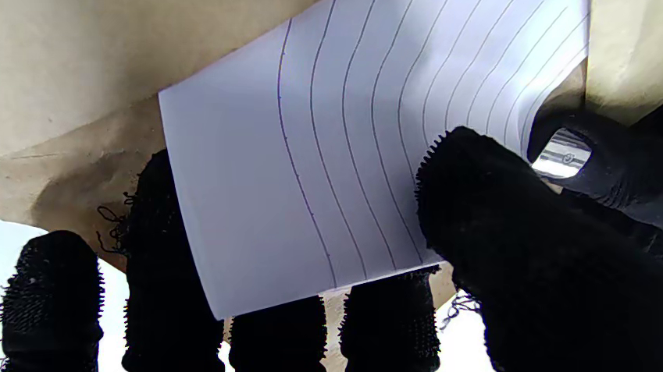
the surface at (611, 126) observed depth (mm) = 140
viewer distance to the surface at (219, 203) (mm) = 93
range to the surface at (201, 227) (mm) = 91
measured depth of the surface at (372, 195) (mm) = 110
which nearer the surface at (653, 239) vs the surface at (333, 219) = surface at (333, 219)
